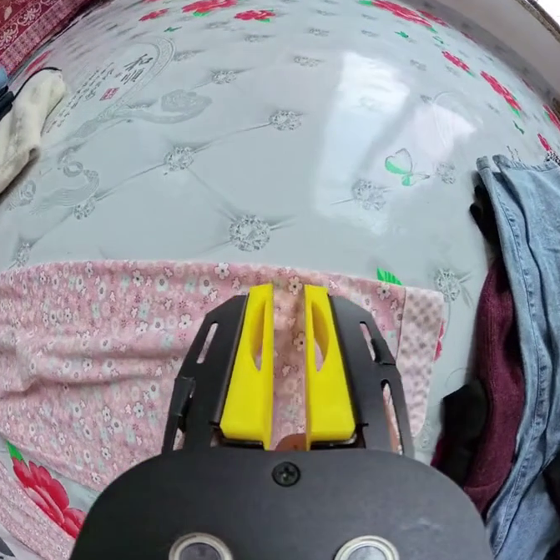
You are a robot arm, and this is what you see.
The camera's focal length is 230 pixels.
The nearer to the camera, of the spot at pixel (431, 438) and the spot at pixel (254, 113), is the spot at pixel (431, 438).
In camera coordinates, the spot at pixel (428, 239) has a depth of 200 millimetres.
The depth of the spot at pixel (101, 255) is 184 millimetres.
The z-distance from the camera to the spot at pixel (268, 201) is 198 millimetres.
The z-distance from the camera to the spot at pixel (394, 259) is 193 millimetres.
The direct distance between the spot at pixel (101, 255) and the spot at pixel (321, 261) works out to 203 millimetres.
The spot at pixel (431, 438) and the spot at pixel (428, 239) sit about 189 millimetres from each other.
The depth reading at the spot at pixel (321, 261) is 190 millimetres.
